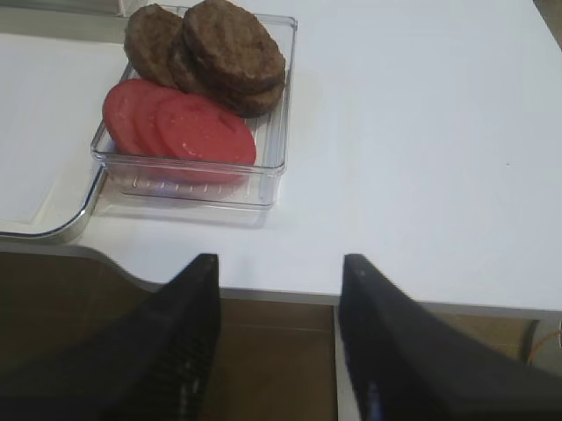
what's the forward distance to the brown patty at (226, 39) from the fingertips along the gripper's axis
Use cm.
27.6 centimeters
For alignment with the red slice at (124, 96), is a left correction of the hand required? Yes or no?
yes
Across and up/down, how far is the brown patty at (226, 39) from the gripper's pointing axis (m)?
0.045 meters to the left; 0.059 meters up
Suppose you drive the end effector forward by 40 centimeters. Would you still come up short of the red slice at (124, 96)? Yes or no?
no
